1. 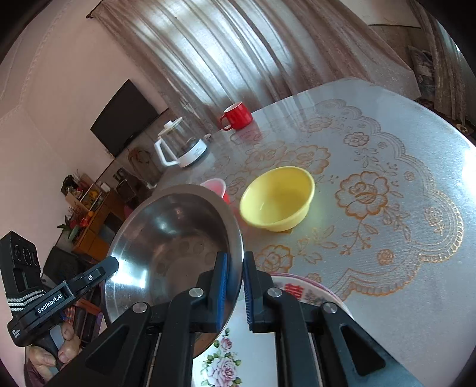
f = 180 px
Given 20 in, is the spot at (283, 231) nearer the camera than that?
Yes
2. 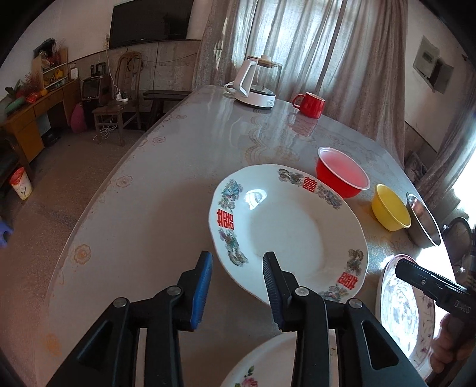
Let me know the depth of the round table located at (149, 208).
8.2 in
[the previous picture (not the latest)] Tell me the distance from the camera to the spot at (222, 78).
55.2 in
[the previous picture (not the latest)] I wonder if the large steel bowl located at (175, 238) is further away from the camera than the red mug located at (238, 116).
No
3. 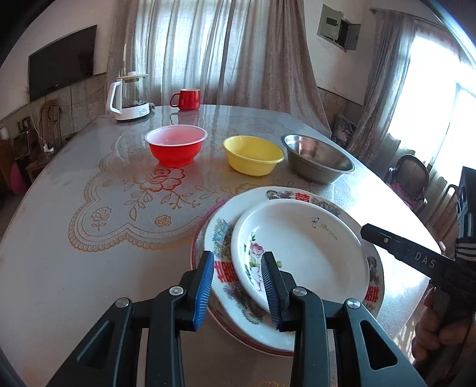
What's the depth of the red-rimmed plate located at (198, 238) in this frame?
6.2 in
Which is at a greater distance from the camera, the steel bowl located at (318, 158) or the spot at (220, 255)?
The steel bowl located at (318, 158)
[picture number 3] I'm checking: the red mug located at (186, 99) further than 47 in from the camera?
No
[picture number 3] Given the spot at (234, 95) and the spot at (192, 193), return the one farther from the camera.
The spot at (234, 95)
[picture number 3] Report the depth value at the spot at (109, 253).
6.6 in
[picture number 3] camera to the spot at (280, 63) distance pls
53.7 in
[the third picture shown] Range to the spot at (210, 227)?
6.4 in
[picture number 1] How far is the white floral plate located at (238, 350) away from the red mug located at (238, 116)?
26.2 in
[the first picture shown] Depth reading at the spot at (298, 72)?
49.8 in
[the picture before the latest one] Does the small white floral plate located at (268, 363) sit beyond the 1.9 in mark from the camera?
Yes
